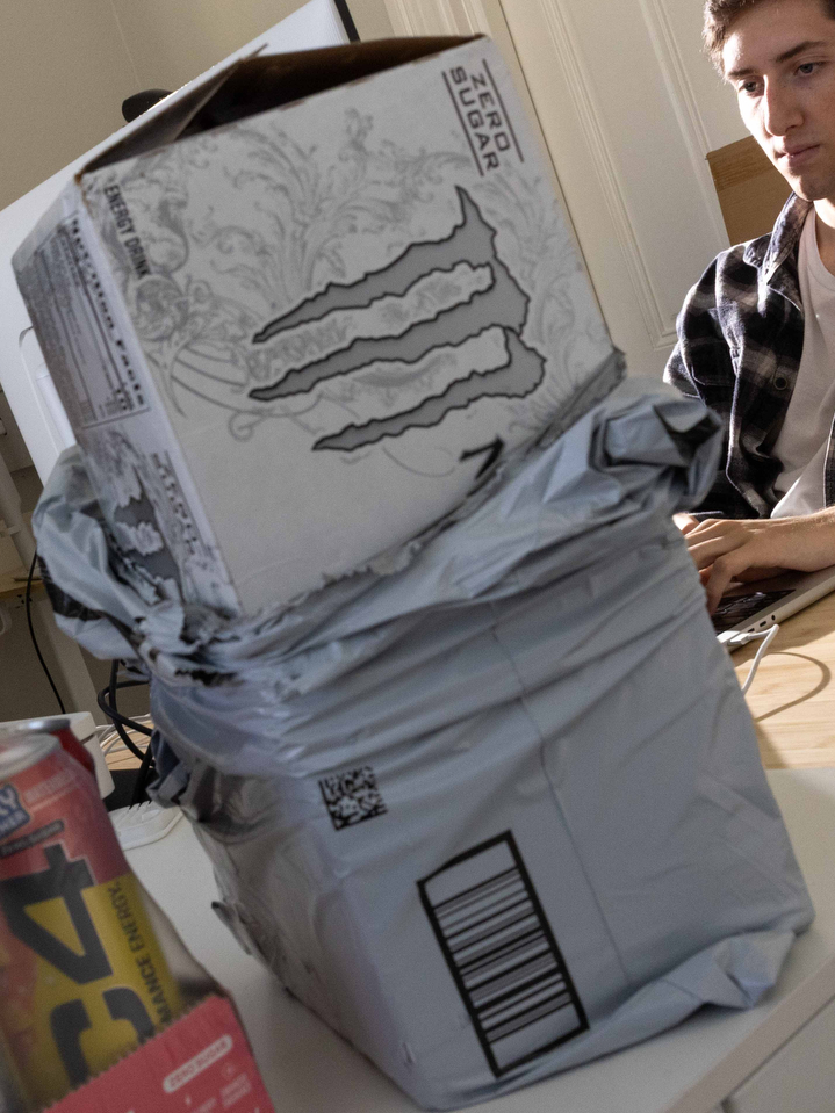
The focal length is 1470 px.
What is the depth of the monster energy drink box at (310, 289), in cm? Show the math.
Edges: (66, 415), (558, 193)
Real size ≈ 17.9 cm
Size in pixels = √((558 − 66)² + (415 − 193)²) = 540 px
Depth = focal length × real size / size in pixels = 1470 × 17.9 / 540 = 48.7 cm
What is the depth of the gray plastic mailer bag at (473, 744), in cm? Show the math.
Edges: (623, 380), (741, 1004)
Real size ≈ 21.5 cm
Size in pixels = √((741 − 623)² + (1004 − 380)²) = 635 px
Depth = focal length × real size / size in pixels = 1470 × 21.5 / 635 = 49.8 cm
